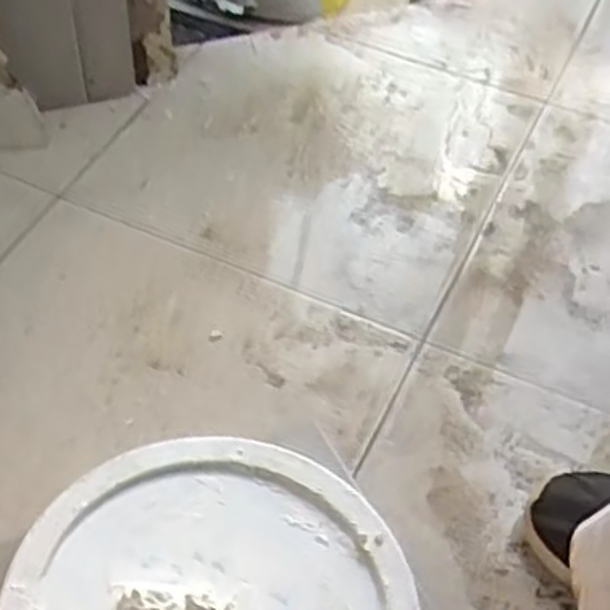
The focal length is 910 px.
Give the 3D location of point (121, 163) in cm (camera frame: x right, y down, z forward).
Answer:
(-20.8, -15.8, 104.0)

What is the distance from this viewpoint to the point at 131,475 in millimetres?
720

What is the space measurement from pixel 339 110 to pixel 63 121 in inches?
12.87

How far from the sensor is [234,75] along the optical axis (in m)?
1.147

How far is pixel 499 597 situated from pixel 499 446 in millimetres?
141

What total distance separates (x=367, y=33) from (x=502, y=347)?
0.546 meters

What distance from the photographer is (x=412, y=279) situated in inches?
36.66

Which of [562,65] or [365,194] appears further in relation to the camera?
[562,65]

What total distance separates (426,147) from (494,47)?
0.210 metres

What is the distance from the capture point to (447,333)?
879 mm

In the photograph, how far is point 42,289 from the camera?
900 mm

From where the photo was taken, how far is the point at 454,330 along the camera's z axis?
2.897ft

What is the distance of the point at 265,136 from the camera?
1087 mm

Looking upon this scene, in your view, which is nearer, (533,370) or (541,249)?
(533,370)

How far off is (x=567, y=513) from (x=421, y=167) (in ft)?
1.606

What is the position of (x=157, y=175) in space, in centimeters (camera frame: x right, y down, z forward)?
(-16.6, -14.4, 102.9)

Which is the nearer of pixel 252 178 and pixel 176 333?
pixel 176 333

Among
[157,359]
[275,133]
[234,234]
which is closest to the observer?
[157,359]

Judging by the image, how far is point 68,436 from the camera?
2.532 ft

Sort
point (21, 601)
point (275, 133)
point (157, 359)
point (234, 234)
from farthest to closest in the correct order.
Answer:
point (275, 133) → point (234, 234) → point (157, 359) → point (21, 601)

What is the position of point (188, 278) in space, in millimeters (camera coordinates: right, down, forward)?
(-117, -26, 906)

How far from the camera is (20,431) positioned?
2.537 ft

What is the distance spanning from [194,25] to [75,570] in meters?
0.892
